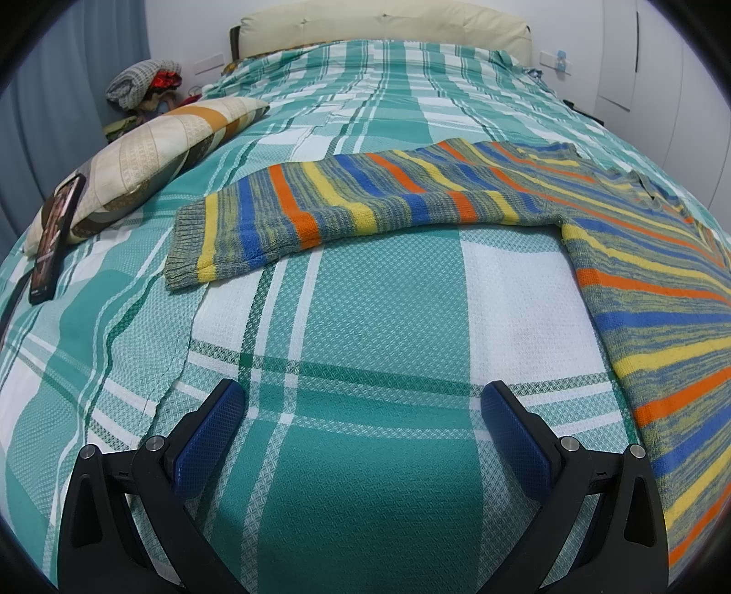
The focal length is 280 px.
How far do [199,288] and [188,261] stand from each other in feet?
0.07

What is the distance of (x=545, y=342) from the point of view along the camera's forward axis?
9.8 cm

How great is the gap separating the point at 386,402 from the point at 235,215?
0.451 ft

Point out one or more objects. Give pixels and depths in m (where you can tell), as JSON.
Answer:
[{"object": "striped sweater", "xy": [639, 274]}, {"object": "bedspread", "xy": [378, 319], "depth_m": 0.107}]

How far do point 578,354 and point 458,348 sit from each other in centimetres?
5.8

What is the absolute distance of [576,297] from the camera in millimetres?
113

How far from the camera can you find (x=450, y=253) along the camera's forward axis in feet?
0.43

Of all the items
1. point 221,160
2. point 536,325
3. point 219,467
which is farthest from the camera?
point 221,160

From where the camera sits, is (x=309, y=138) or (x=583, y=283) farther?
(x=309, y=138)

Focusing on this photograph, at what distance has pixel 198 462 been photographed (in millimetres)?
60

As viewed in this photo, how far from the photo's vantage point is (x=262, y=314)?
11.0 cm

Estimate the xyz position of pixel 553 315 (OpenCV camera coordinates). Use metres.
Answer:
(0.087, 0.006, 0.107)

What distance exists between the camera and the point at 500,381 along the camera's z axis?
0.280 ft

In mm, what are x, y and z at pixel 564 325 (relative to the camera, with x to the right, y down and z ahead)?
(92, 10, 103)

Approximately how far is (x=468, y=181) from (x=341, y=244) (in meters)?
0.11

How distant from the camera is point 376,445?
0.254 ft

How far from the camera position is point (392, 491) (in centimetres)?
6.8

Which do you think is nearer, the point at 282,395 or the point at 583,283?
the point at 282,395
